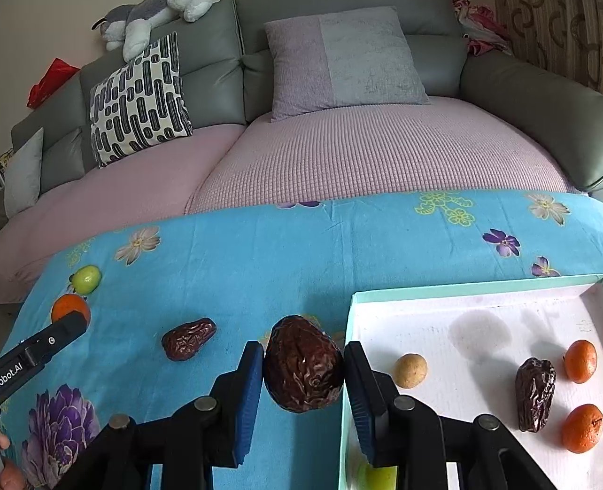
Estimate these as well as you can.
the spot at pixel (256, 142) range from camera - 597 mm
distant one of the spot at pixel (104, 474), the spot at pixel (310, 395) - The spot at pixel (310, 395)
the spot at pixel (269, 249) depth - 328 mm
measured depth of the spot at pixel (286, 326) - 123 mm
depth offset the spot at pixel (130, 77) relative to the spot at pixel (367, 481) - 578 mm
